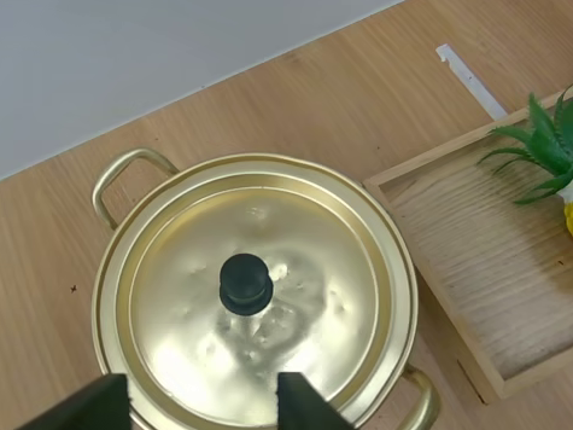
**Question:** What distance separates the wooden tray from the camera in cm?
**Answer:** 29.4 cm.

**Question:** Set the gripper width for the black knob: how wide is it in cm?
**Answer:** 2.5 cm.

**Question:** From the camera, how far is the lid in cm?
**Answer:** 22.1 cm.

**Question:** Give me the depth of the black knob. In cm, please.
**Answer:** 21.9 cm.

